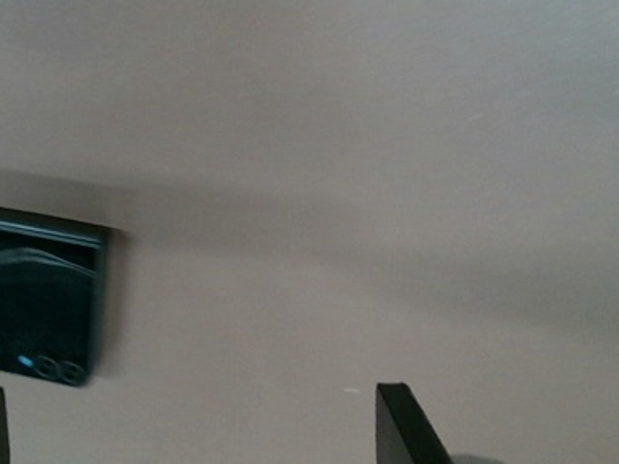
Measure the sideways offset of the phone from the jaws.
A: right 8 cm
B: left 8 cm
B
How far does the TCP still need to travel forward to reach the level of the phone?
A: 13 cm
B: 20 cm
A
